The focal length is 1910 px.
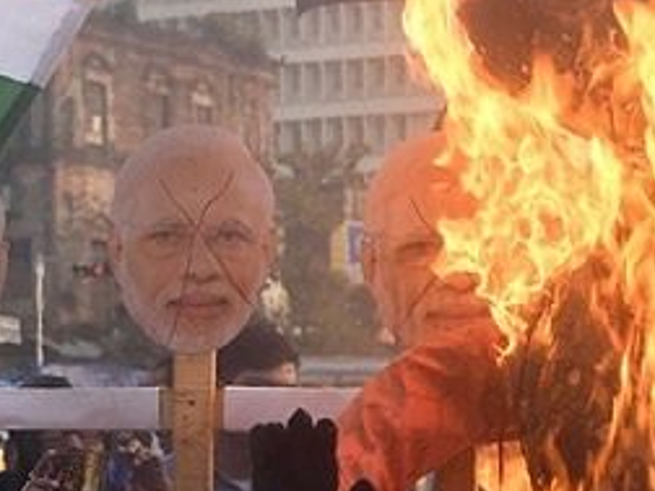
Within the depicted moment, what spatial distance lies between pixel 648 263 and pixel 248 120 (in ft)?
84.0

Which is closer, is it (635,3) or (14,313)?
(635,3)

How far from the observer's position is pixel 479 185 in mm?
4289

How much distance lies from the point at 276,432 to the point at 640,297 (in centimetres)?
86

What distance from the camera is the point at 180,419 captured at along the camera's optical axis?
14.2ft

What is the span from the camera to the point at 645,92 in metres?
3.90

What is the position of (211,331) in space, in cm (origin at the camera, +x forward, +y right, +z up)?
(444, -27, -20)

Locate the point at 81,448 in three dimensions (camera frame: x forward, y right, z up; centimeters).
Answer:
(522, -67, -56)

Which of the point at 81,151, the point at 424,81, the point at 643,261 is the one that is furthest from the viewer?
the point at 81,151

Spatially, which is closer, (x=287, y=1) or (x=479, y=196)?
(x=479, y=196)

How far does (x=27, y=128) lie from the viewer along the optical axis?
3688 centimetres

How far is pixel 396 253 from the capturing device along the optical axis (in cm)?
457

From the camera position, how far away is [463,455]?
433cm

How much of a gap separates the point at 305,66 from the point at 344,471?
102 feet

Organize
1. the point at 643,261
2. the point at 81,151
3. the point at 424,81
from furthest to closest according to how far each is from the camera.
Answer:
the point at 81,151
the point at 424,81
the point at 643,261

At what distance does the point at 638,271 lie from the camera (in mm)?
3751

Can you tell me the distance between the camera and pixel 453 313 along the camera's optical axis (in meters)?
4.45

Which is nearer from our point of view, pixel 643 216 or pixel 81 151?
pixel 643 216

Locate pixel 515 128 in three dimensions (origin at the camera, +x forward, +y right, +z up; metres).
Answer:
(4.08, 0.40, 0.25)

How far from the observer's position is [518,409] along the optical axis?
387 cm

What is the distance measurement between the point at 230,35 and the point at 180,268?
25103 mm

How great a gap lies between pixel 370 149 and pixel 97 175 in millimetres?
7593

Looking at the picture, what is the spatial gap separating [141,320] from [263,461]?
56cm
